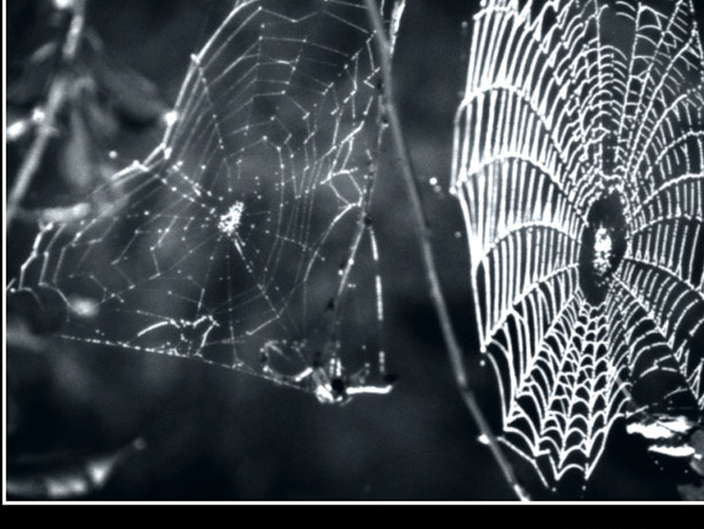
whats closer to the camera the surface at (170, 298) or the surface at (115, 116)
surface at (115, 116)
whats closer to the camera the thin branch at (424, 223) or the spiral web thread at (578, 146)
thin branch
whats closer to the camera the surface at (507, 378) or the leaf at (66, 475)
leaf at (66, 475)
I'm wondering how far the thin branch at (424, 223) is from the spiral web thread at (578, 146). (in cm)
16.3
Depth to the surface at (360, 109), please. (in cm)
54.5
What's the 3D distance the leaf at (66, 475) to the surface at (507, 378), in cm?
20.5
